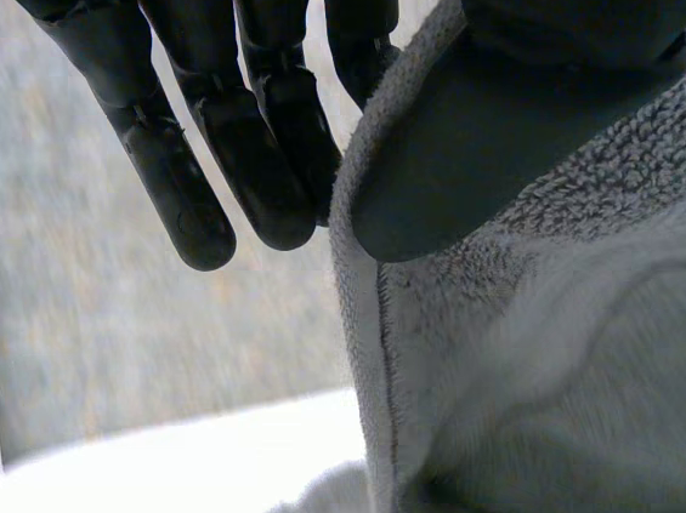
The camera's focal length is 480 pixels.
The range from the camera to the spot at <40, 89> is 535 mm.
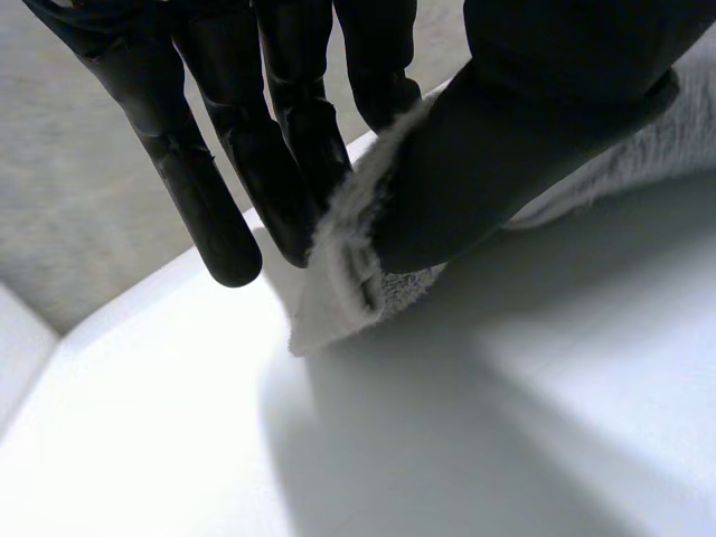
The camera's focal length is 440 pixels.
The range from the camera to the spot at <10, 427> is 395 mm.
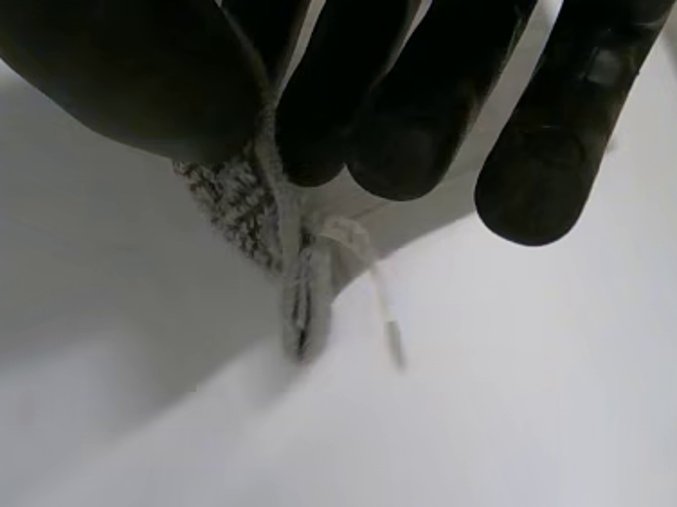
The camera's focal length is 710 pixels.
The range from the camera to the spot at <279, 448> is 230 mm.
